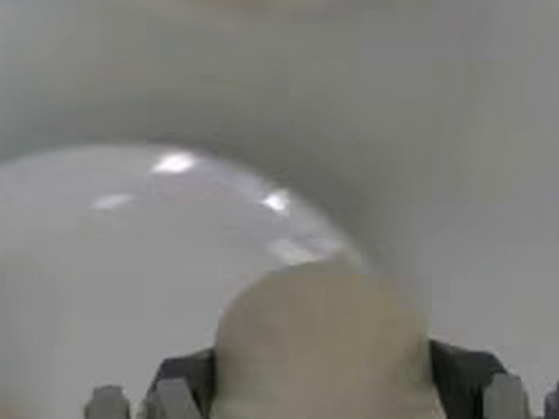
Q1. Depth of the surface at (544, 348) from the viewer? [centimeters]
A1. 45.3

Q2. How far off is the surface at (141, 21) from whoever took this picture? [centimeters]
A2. 38.9

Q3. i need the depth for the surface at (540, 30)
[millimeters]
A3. 457

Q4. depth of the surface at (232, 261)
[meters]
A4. 0.390

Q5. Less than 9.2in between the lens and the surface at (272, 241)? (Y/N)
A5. N

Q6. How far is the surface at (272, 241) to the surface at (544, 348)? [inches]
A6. 7.6

